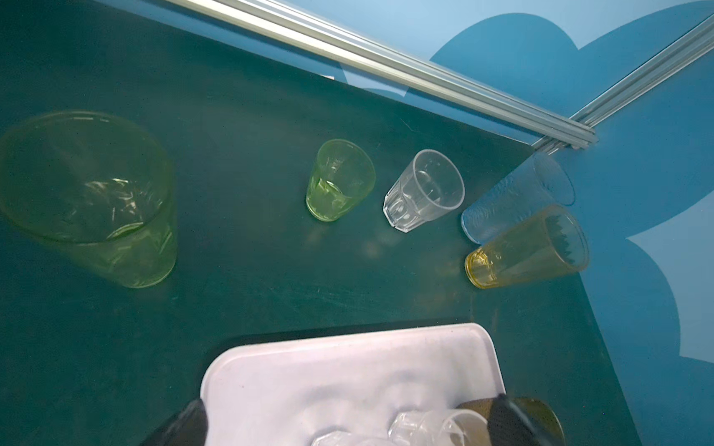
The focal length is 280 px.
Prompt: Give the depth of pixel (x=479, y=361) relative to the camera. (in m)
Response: 0.394 m

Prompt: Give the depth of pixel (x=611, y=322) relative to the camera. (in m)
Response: 0.570 m

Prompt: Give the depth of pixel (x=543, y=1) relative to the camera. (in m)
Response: 0.442 m

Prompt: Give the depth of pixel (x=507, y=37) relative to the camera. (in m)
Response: 0.482 m

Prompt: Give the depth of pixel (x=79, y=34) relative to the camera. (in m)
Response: 0.317 m

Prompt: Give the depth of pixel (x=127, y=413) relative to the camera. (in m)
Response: 0.218 m

